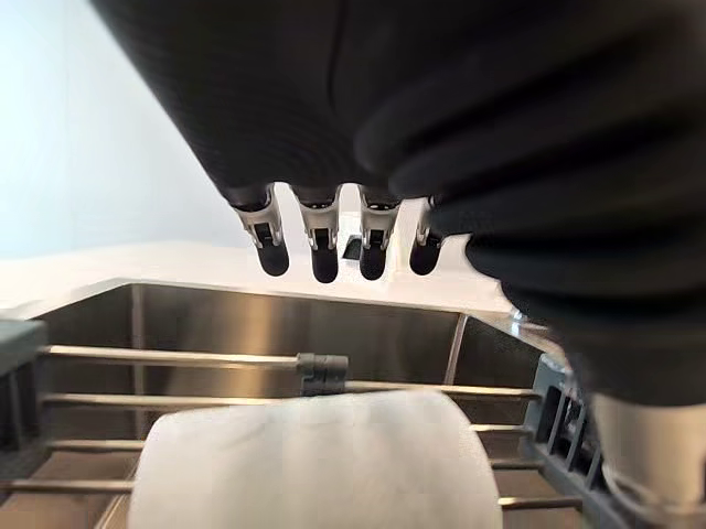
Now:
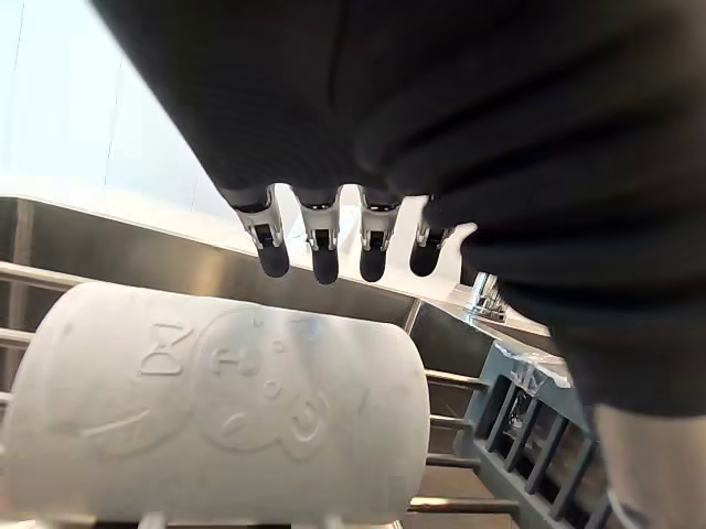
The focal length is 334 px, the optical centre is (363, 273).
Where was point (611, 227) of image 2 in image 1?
on the gripper
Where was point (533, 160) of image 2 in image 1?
on the gripper
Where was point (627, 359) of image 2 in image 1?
on the gripper
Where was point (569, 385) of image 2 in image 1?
hidden
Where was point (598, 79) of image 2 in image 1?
on the gripper
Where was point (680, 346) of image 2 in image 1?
on the gripper
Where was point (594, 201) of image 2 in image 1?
on the gripper
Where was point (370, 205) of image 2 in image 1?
on the gripper
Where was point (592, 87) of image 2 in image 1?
on the gripper
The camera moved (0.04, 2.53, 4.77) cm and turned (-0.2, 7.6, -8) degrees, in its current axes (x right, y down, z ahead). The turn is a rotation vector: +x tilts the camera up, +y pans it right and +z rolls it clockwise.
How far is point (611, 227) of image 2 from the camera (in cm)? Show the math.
Same point in image 1: it moves with the camera, so can't triangulate
Depth by eye ≈ 5.5 cm
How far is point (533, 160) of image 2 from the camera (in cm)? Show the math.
Same point in image 1: it moves with the camera, so can't triangulate
Depth by eye ≈ 5.5 cm
